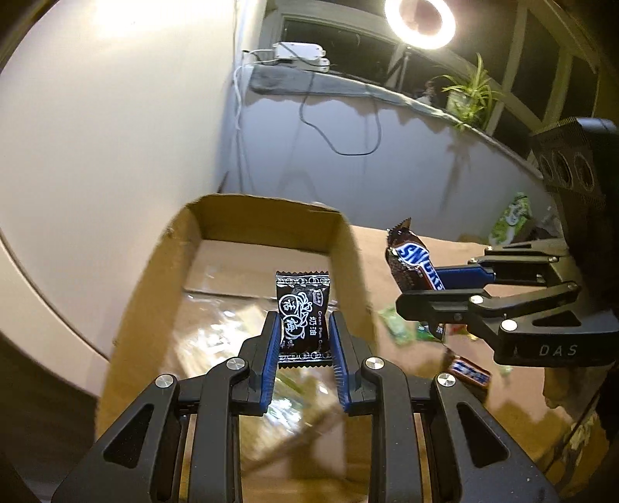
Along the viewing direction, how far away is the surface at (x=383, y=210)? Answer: 799 mm
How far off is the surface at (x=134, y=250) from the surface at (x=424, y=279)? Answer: 270 mm
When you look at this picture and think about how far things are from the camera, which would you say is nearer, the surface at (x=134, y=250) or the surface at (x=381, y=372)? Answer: The surface at (x=381, y=372)
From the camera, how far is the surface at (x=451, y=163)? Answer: 654 mm
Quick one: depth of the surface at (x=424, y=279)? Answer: 120 mm
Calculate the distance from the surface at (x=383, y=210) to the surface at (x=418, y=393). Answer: 800 mm
